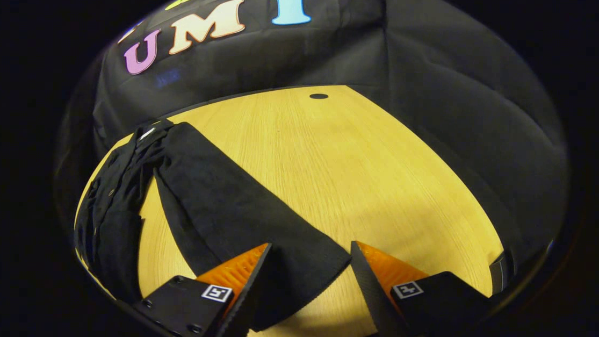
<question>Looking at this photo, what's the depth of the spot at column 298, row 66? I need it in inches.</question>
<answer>26.6 inches</answer>
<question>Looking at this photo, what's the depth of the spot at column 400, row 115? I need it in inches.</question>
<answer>28.3 inches</answer>
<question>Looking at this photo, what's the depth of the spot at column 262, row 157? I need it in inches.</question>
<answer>9.5 inches</answer>
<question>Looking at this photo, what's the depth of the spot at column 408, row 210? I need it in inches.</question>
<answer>6.2 inches</answer>
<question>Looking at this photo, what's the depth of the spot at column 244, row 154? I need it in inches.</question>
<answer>10.0 inches</answer>
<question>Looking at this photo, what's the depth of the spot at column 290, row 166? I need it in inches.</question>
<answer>8.7 inches</answer>
